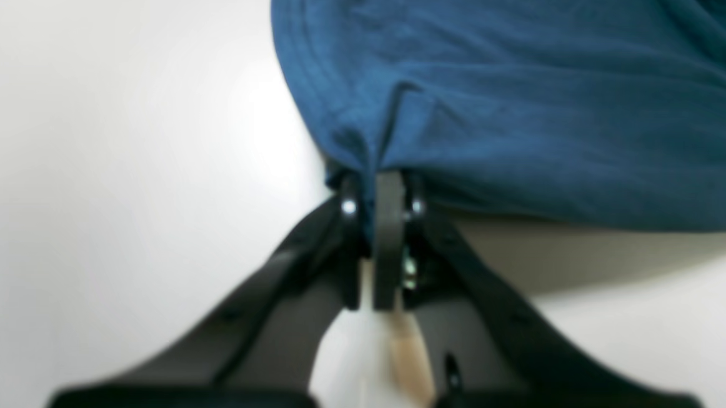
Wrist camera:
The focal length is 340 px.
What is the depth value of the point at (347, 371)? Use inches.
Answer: 7.1 inches
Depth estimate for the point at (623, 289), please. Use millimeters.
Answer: 185 millimeters
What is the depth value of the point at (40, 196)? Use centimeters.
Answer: 19.8 centimeters
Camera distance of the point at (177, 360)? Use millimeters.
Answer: 52 millimeters
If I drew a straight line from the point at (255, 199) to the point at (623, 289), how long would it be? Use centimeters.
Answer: 21.6 centimeters
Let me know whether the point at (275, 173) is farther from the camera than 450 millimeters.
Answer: no
